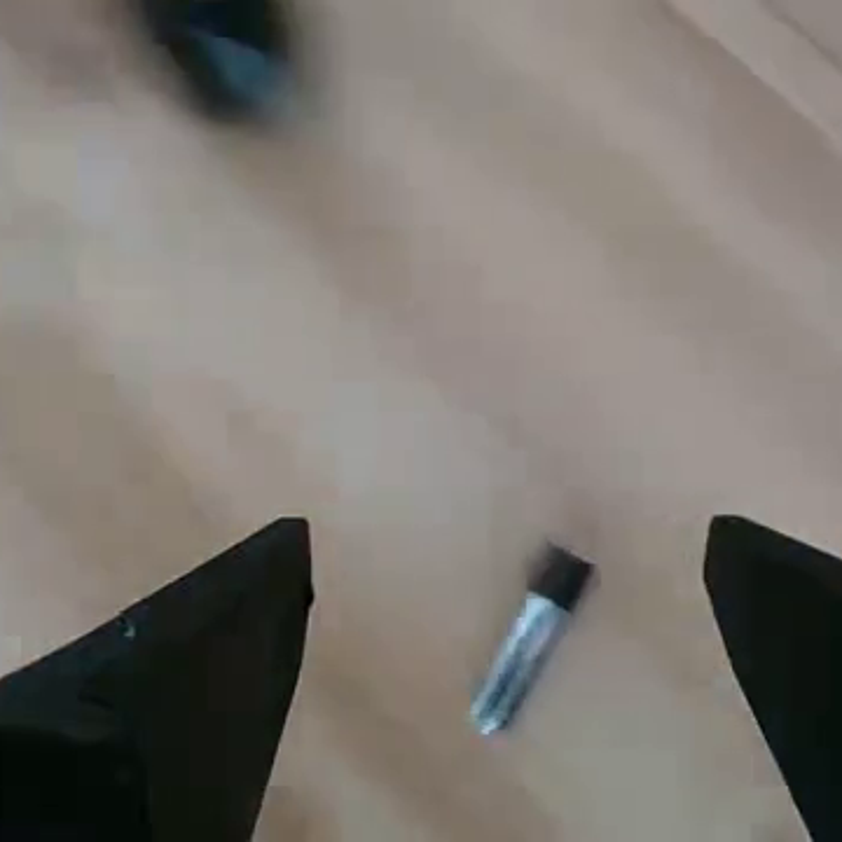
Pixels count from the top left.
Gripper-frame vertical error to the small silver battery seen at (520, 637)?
Down: 6.9 centimetres

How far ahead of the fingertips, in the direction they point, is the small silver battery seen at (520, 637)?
7.3 centimetres

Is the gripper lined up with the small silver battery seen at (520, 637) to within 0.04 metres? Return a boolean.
False

